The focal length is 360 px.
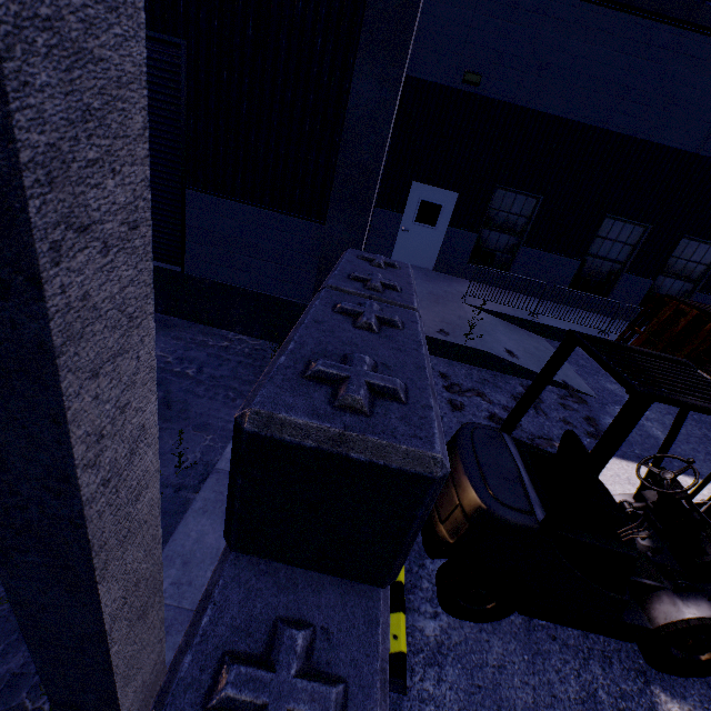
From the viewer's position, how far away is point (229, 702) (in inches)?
56.6

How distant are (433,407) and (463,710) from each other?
2100 mm

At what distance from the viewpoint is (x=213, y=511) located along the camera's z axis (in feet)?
10.6

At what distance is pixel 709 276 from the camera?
1143cm

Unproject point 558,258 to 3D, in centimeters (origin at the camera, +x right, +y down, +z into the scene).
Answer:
(664, -319, 1165)

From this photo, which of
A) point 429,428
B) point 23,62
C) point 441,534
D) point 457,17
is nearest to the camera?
point 23,62

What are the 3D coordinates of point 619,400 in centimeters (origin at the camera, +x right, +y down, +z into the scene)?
(540, 92, 727)

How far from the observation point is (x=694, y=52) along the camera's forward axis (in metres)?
9.11

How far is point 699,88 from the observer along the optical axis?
371 inches

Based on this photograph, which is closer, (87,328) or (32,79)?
(32,79)

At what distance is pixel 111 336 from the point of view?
2.18 feet

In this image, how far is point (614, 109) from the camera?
32.1ft

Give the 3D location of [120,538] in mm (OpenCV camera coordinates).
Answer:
(-587, 456, 888)

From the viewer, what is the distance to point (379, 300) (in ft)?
10.9

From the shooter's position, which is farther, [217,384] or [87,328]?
[217,384]

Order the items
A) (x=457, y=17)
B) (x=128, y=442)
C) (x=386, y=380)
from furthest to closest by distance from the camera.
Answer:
(x=457, y=17), (x=386, y=380), (x=128, y=442)

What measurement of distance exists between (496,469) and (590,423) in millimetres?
4586

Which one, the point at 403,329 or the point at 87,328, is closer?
the point at 87,328

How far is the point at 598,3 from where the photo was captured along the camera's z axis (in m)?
4.59

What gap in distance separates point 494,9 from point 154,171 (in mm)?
9515

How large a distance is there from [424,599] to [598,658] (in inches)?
55.5

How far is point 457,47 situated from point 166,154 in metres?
8.40

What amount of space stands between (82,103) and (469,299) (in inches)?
404
